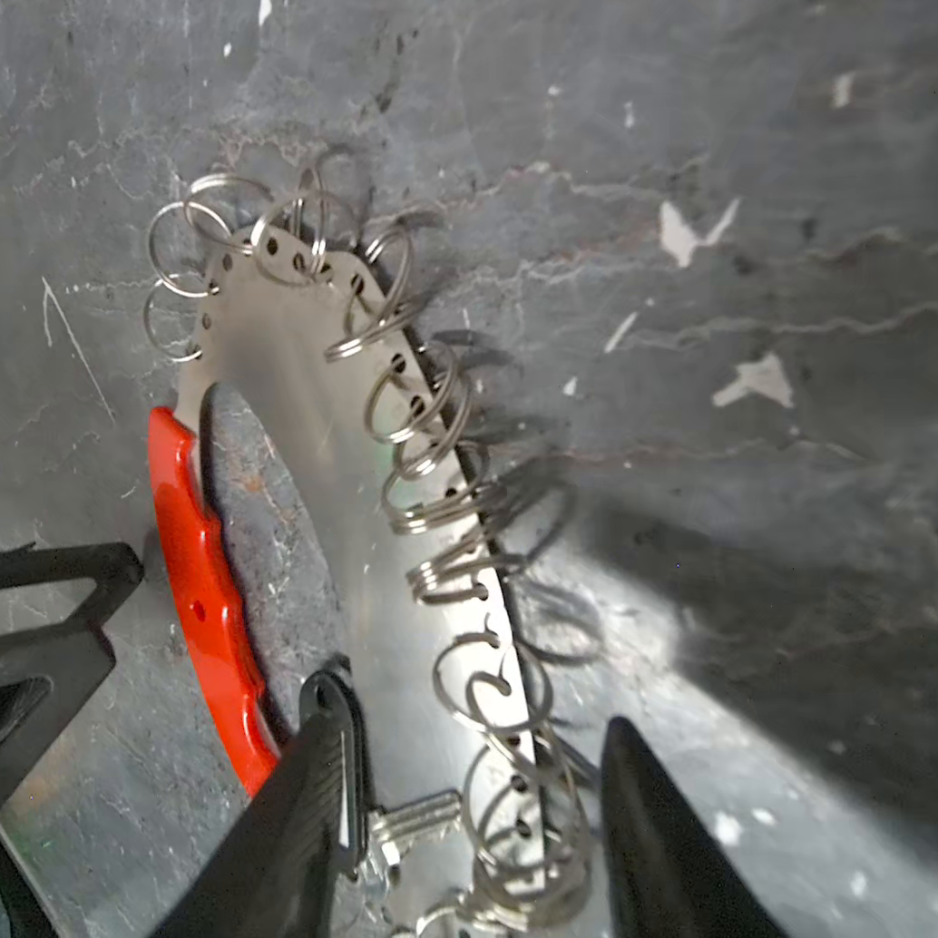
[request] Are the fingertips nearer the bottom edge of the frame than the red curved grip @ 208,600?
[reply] Yes.
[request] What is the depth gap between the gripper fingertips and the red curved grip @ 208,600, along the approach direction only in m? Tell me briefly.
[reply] Approximately 0.076 meters.
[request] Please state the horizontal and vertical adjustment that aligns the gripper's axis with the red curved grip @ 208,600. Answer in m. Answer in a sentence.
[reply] Go 0.082 meters left and 0.046 meters down.
